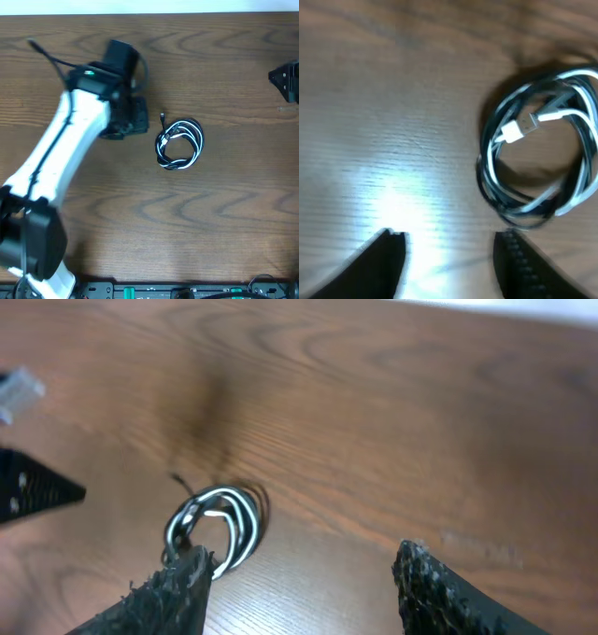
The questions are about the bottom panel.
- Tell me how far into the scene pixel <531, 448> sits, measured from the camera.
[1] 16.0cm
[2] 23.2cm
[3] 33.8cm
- 3
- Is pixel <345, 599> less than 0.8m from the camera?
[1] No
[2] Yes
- 2
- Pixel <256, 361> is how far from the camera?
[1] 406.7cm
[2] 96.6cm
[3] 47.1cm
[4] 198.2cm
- 3
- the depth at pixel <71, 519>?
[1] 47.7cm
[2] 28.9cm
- 1
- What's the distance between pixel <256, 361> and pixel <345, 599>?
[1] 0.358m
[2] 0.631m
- 1
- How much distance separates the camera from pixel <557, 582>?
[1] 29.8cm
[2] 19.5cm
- 1
